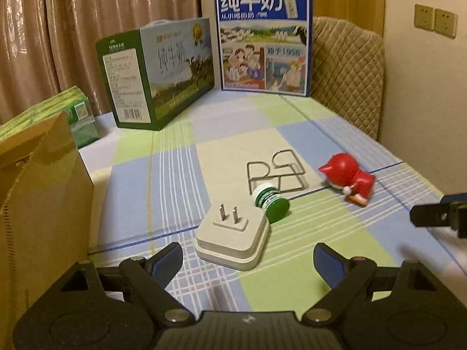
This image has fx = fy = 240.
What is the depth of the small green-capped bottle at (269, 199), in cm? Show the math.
Physical size ~ 4.5 cm
Opposite edges: (257, 186), (284, 217)
Apparent size = sqrt((284 - 257)**2 + (217 - 186)**2) = 41 px
Depth = focal length * physical size / apparent size = 240 * 4.5 / 41 = 26.3 cm
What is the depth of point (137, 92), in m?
0.39
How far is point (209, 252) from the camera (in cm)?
21.9
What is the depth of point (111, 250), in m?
0.23
